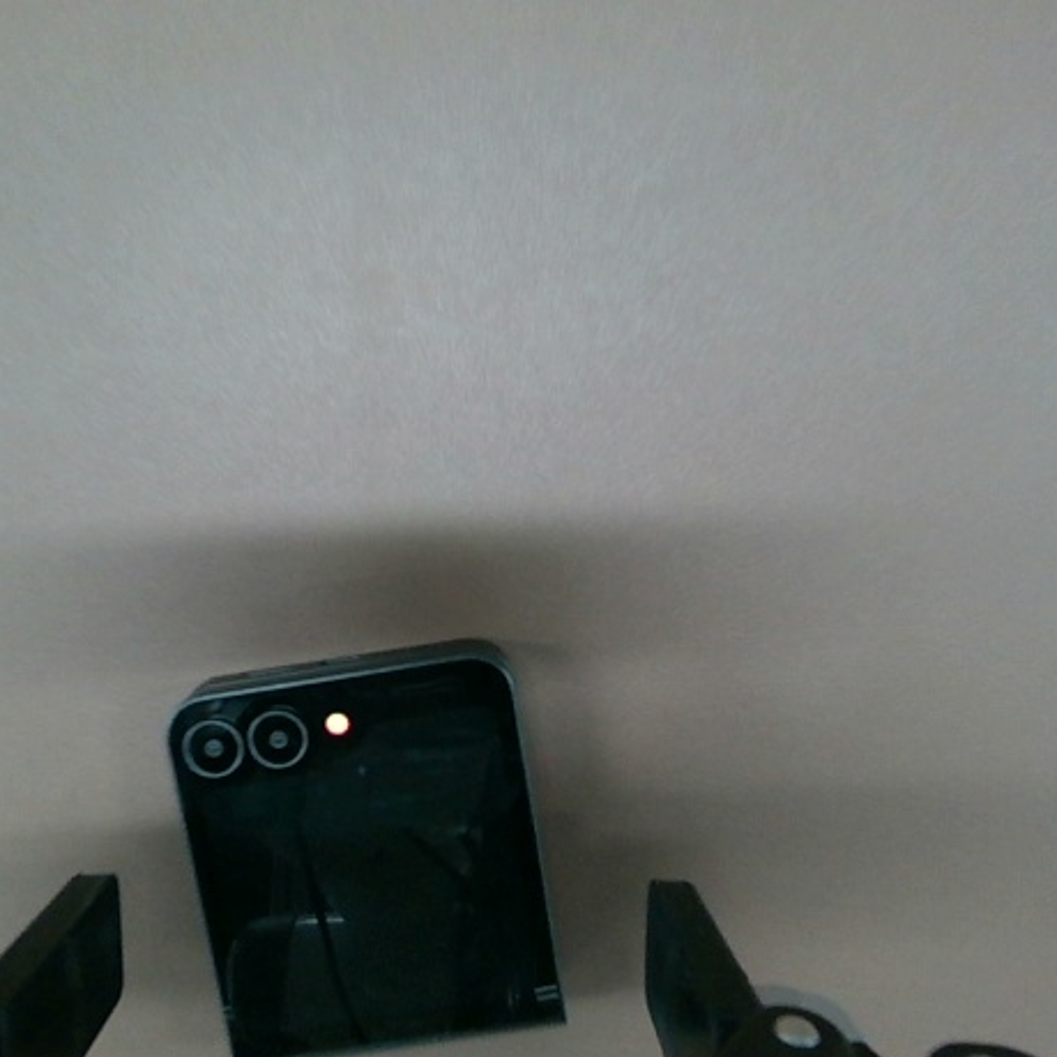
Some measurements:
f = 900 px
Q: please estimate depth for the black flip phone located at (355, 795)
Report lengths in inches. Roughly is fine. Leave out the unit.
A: 7
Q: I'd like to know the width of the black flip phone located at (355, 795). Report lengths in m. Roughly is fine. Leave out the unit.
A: 0.07
